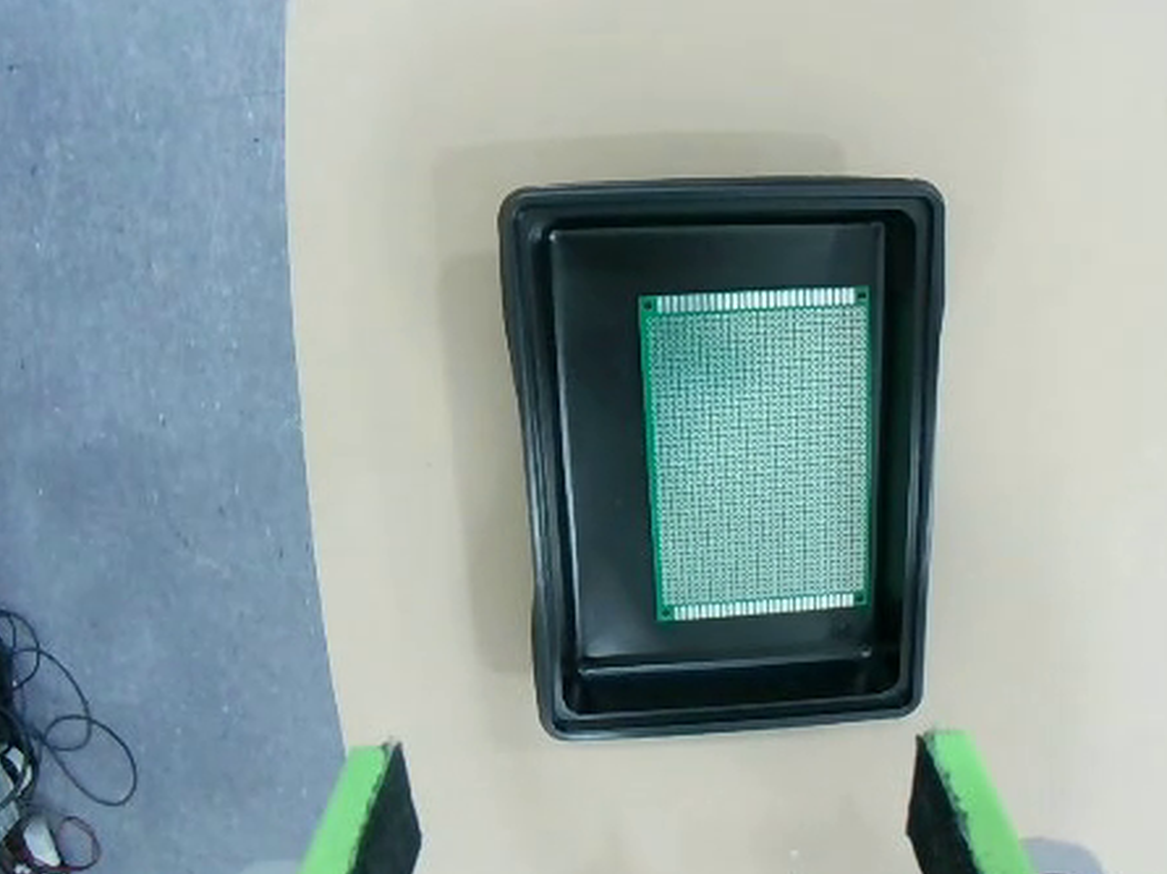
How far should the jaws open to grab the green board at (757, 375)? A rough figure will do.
About 8 centimetres.
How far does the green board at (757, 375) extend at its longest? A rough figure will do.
About 12 centimetres.
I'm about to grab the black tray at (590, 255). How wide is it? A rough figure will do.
About 13 centimetres.
